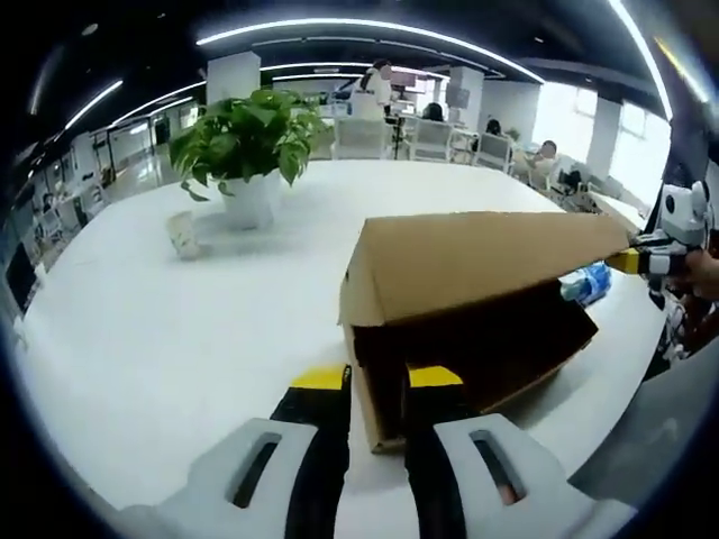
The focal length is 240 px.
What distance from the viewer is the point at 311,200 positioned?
0.62 meters

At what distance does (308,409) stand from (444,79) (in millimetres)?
7388

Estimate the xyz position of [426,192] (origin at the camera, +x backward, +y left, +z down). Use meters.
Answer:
(-0.715, -0.176, -0.212)

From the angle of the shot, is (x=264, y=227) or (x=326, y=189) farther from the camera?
(x=326, y=189)

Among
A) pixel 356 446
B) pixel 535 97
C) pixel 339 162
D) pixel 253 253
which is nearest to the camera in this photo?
pixel 356 446

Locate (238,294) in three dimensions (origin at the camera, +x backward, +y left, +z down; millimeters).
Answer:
(-334, 209, 55)

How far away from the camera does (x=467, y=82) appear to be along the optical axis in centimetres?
462.0

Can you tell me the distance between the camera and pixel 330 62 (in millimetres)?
4552

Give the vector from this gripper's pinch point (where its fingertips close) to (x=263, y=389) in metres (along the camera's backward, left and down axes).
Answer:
(-0.098, 0.119, 0.096)

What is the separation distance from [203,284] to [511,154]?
10.552ft

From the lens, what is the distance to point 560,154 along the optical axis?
3.31 metres

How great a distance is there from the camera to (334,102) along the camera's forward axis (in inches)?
194.22

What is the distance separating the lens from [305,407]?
2.66 inches

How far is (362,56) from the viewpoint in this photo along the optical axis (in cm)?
451.8

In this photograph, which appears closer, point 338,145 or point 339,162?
point 339,162

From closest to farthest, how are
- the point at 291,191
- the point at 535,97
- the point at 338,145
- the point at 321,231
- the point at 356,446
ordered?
the point at 356,446
the point at 321,231
the point at 291,191
the point at 338,145
the point at 535,97

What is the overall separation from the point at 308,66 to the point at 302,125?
21.644 ft

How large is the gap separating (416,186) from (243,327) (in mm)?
661

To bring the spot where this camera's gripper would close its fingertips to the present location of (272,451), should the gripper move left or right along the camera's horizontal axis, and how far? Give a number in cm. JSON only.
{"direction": "left", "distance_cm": 2.5}

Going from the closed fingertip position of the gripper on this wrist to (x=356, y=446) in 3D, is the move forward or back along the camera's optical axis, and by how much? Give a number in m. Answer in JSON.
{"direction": "forward", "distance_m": 0.059}

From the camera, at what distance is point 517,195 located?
32.28 inches

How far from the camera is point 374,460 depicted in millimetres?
170

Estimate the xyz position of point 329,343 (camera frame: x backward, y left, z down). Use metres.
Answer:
(-0.284, 0.051, 0.104)

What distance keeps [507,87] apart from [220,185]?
701.0 centimetres

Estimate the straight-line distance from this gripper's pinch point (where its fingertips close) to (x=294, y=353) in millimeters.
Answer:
181

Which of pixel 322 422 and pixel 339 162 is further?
pixel 339 162

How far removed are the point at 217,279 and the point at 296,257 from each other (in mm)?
153
